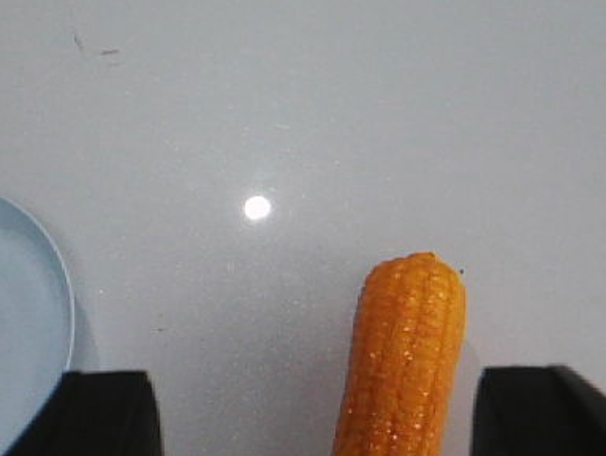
Question: Tell me if the corn at (393, 425) is farther away than the point at (46, 437). Write 1 for yes and 0 for no.
Answer: 1

Question: How far from the camera would you say the point at (27, 231) is in centimetres? Digits only.
Answer: 38.8

Question: Is the point at (45, 304) more remote from the camera than the point at (71, 415)? Write 1 for yes and 0 for no.
Answer: 1

Question: What is the true 3D distance from the corn at (393, 425) to the point at (116, 395) in centimetres? Digits only.
Answer: 19.6

Question: Does the point at (165, 265) sit beyond the 28 centimeters mark from the camera? Write 1 for yes and 0 for no.
Answer: 1

